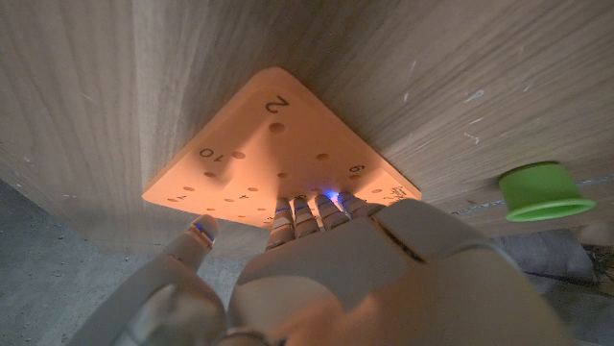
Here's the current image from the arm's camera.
Question: When you look at this picture and think about how far things are from the camera, which would you say is nearer, the spot at pixel (x=86, y=160) or the spot at pixel (x=55, y=31)?
A: the spot at pixel (x=55, y=31)
B: the spot at pixel (x=86, y=160)
Answer: A

Question: Guess how far the spot at pixel (x=112, y=173) is from the lens.
A: 14.6 centimeters
B: 58.7 centimeters
C: 23.2 centimeters
D: 36.9 centimeters
Answer: A

Question: How far off is the spot at pixel (x=121, y=21) from whoever took this picture?
A: 59.6 centimeters
B: 28.5 centimeters
C: 6.5 centimeters
D: 13.7 centimeters
Answer: C

Question: I need to know if the spot at pixel (x=162, y=24) is closer than 5 centimeters to the camera.
A: No
B: Yes
Answer: A

Question: Please determine how far apart the spot at pixel (x=162, y=24) and the spot at pixel (x=514, y=72) are.
A: 104.6 centimeters
B: 24.5 centimeters
C: 11.9 centimeters
D: 50.7 centimeters
Answer: C

